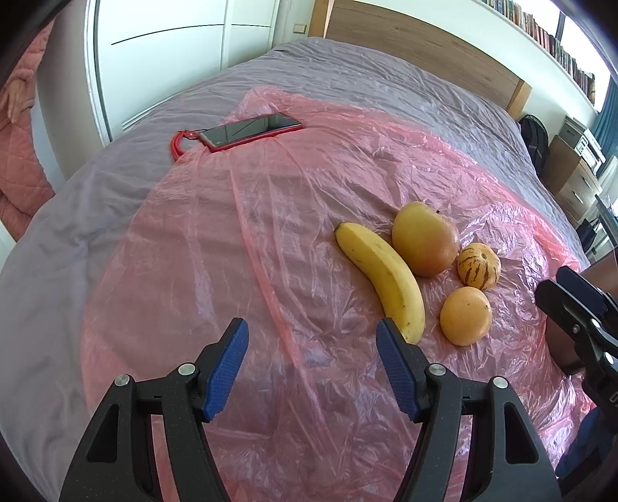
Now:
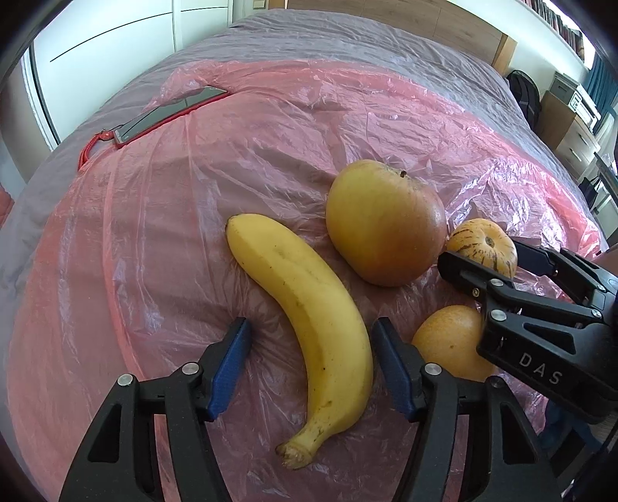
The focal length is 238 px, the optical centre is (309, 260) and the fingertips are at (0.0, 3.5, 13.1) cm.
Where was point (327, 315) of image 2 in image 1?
[404, 280]
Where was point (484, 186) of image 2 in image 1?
[484, 223]
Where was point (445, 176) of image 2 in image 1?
[459, 215]
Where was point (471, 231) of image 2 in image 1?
[473, 249]
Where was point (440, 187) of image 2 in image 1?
[455, 222]
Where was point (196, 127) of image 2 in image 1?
[294, 153]
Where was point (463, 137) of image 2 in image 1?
[473, 186]
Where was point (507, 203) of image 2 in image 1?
[499, 236]
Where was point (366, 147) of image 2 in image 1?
[411, 191]
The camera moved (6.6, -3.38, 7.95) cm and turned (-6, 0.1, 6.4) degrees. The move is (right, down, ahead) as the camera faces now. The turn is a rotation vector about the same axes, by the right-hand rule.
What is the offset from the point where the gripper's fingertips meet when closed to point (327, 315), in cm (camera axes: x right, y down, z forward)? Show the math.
Match in image 1: (404, 280)
Lens distortion: too large to triangulate
Estimated depth: about 9.6 cm
Right of the camera = (x - centre x) * depth / focal length = (327 - 309) * 9.6 / 238 = 0.7 cm
Down from the camera = (y - centre y) * depth / focal length = (315 - 260) * 9.6 / 238 = 2.2 cm
From the fingertips = (right, down, depth) - fingertips = (0.7, 2.2, 9.6) - (0.0, 3.5, 13.1) = (0.7, -1.3, -3.5) cm
Between the fingers? no
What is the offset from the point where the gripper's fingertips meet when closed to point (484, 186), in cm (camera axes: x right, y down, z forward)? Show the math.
Match in image 1: (484, 223)
Lens distortion: too large to triangulate
Estimated depth: about 16.6 cm
Right of the camera: about 16.0 cm
Down from the camera: about -6.8 cm
From the fingertips = (right, down, depth) - fingertips = (16.0, -6.8, 16.6) - (0.0, 3.5, 13.1) = (16.0, -10.3, 3.5) cm
Between the fingers? no
